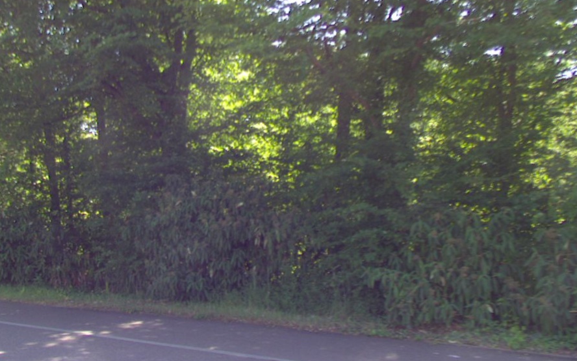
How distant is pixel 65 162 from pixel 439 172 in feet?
35.0

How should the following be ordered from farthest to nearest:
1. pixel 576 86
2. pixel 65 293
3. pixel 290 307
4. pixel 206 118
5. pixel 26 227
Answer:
pixel 206 118, pixel 26 227, pixel 65 293, pixel 576 86, pixel 290 307

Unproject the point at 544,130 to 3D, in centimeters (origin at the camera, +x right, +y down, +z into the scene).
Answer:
(393, -74, 1137)

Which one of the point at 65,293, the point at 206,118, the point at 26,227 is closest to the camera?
the point at 65,293

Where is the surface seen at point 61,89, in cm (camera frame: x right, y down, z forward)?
(-433, -173, 1201)

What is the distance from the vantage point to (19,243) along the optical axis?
15144 millimetres

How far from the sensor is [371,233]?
34.7ft

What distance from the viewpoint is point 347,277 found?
10.4 metres

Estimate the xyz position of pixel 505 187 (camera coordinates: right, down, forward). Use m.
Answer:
(3.36, 0.14, 11.29)

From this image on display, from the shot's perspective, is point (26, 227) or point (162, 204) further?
point (26, 227)

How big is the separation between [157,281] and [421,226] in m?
4.70

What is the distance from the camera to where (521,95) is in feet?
39.6

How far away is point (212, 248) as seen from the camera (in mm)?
11582

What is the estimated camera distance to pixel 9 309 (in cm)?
1137

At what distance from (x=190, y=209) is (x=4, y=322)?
3.81 meters

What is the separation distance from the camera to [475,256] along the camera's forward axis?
9469 mm

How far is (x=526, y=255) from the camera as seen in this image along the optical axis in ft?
33.0

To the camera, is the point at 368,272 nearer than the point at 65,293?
Yes

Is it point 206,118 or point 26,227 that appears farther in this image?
point 206,118

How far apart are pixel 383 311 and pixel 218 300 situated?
290cm

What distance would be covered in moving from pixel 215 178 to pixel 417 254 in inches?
151

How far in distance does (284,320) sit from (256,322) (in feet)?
1.44

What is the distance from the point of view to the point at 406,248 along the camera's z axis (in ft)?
33.9
